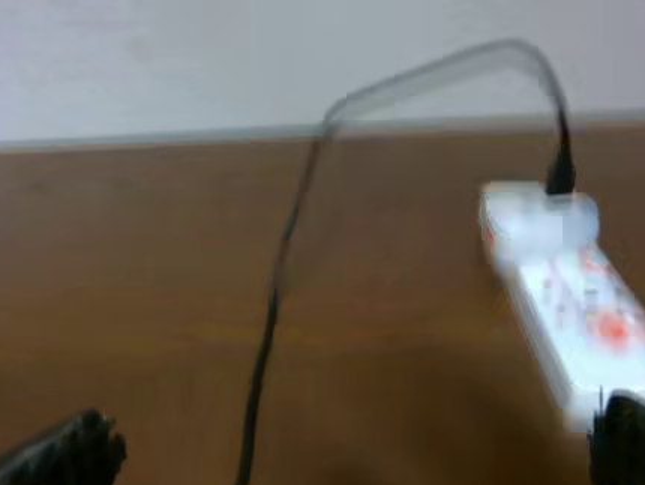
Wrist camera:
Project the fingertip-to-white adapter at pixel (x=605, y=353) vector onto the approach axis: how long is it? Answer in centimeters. About 14.1 cm.
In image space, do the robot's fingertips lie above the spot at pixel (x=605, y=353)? No.
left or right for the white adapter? Right.
